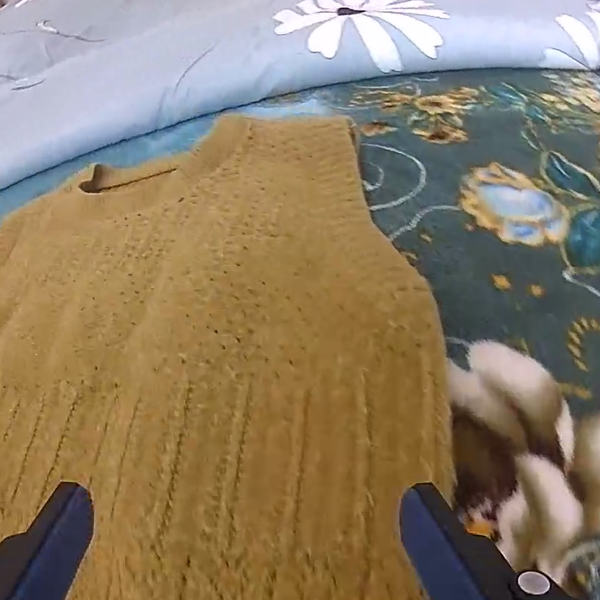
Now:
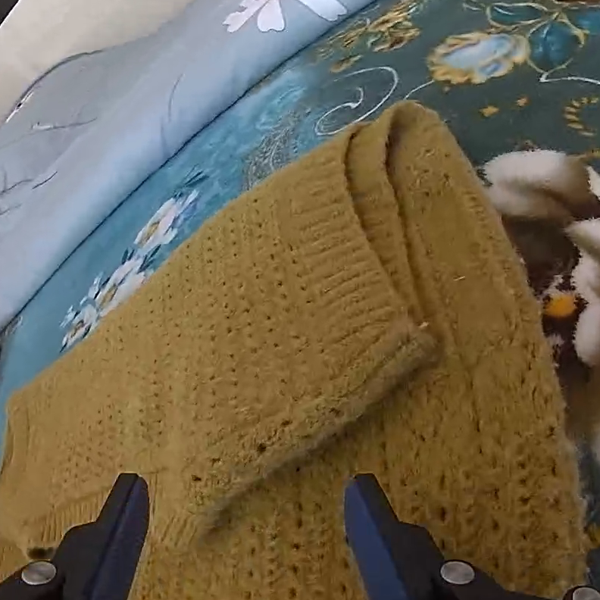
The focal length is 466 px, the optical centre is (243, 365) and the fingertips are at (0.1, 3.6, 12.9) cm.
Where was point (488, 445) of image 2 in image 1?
out of view
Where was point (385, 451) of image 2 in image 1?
out of view
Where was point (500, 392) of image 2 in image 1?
out of view
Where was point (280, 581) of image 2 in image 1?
out of view
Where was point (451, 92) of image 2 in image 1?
[473, 233]
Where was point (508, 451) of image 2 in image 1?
out of view
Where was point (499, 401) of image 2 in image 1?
out of view
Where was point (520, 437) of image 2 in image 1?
out of view
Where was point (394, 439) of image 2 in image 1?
[281, 593]
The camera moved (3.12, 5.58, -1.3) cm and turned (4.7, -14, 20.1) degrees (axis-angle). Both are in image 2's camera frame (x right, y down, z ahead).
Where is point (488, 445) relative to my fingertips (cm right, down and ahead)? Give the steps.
Same point in image 1: out of view, so can't triangulate
Depth ~ 12.0 cm
Right of the camera ~ 7.1 cm
Down from the camera ~ 2.3 cm
Offset = (right, down, depth) - fingertips = (7.1, 2.3, 12.0) - (0.1, 3.6, 12.9) = (7.0, -1.3, -0.9) cm
Between the fingers? no
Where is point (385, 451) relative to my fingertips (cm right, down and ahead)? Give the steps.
Same point in image 1: out of view, so can't triangulate
Depth ~ 14.7 cm
Right of the camera ~ 4.7 cm
Down from the camera ~ 2.8 cm
Offset = (right, down, depth) - fingertips = (4.7, 2.8, 14.7) - (0.1, 3.6, 12.9) = (4.6, -0.8, 1.8) cm
Between the fingers? no
